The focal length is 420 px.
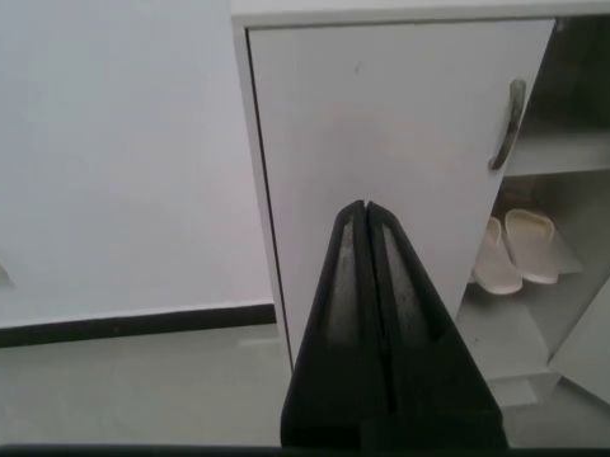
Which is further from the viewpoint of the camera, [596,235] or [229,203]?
[229,203]

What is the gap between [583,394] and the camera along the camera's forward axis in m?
0.857

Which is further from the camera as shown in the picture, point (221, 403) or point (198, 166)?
point (221, 403)

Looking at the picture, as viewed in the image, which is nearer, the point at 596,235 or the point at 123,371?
the point at 596,235

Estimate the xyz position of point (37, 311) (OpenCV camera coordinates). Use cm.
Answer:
(-57.0, 17.8, 92.7)

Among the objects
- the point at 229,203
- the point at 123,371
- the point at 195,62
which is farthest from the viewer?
the point at 123,371

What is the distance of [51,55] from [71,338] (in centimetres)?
65.4

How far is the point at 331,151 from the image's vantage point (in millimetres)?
376

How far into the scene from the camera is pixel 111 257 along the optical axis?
2.740 feet

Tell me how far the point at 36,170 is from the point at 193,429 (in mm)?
558

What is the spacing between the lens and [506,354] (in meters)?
0.775

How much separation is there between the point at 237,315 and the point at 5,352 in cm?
52.8

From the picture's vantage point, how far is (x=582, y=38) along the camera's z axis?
602 mm

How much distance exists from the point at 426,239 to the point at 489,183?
9.2 cm

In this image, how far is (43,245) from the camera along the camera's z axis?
804 mm

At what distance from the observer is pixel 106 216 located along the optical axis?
767 millimetres

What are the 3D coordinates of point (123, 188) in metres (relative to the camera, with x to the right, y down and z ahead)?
(-0.306, -0.068, 0.729)

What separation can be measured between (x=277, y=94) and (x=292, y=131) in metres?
0.035

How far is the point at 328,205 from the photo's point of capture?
418mm

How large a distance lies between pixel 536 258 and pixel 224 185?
1.750 ft

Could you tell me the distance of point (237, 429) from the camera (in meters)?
0.842

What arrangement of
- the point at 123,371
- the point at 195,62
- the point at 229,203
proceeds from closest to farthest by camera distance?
the point at 195,62, the point at 229,203, the point at 123,371

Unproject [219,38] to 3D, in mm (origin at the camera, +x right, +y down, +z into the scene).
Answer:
(-115, -257, 576)
